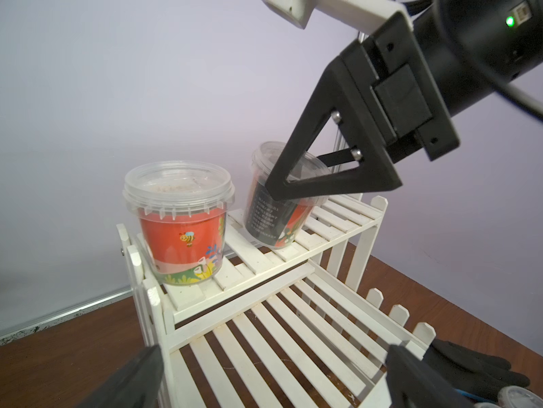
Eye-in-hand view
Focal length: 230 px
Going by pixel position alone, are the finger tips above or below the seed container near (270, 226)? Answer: Below
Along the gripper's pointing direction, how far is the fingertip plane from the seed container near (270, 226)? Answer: Approximately 10.3 centimeters
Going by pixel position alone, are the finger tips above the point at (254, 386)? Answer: Yes
